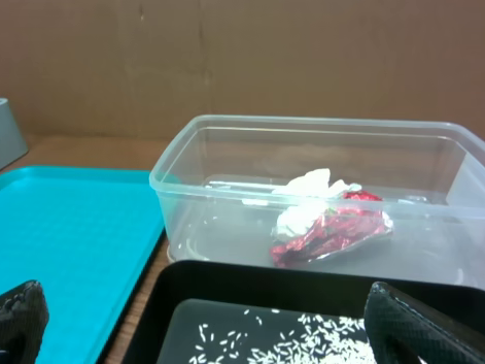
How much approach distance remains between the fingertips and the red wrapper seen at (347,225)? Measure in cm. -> 15.8
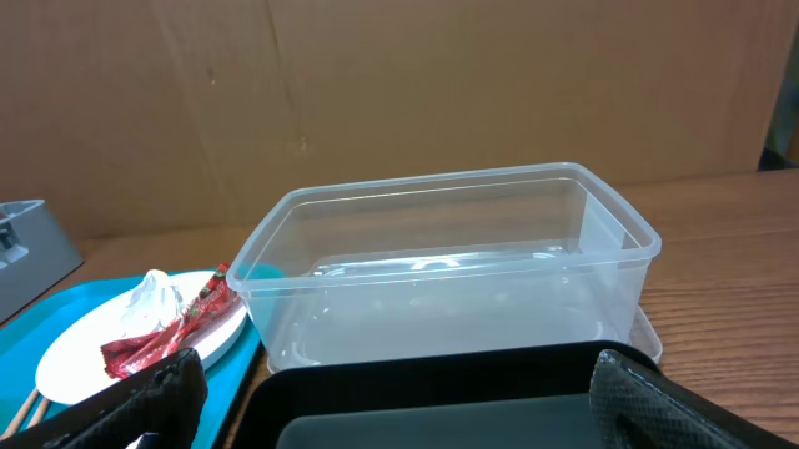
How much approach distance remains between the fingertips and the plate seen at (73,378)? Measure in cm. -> 19.3
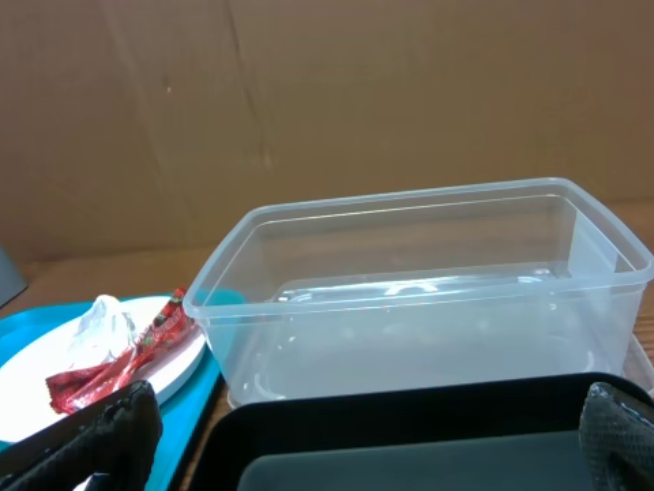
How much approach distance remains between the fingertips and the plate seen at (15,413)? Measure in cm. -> 19.3
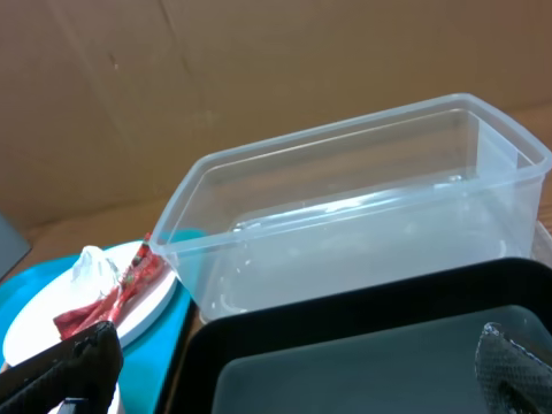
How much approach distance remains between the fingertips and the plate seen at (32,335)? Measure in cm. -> 22.4
